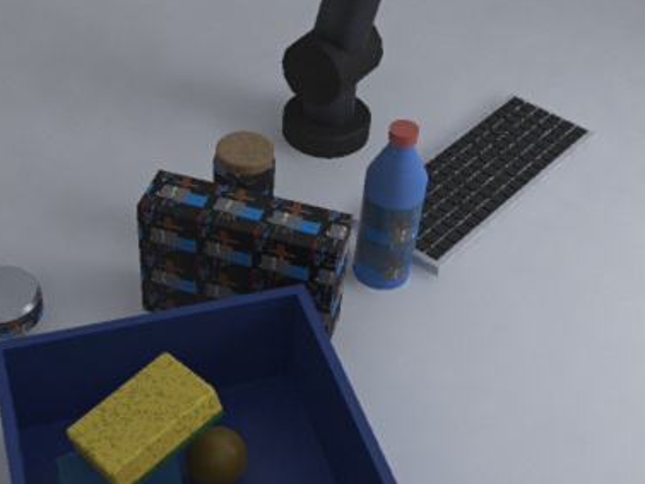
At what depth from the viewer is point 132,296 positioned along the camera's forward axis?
1.139 m

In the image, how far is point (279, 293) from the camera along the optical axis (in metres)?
0.993

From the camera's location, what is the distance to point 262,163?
110.8 centimetres

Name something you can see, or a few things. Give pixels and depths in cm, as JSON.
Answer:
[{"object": "sponge", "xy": [144, 423], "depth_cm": 85.7}, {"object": "ball", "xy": [216, 457], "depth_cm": 92.6}]

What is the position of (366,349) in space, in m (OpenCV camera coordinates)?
(0.047, 0.114, 1.110)

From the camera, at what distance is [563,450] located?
1.033 meters

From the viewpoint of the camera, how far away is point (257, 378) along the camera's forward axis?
3.483ft

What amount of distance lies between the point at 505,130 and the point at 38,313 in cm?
65.4

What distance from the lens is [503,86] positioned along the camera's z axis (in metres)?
1.497

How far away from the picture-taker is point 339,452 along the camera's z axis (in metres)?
0.948

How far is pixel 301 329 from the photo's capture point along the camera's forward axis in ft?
3.277

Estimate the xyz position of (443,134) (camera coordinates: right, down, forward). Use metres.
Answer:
(0.159, -0.141, 1.404)
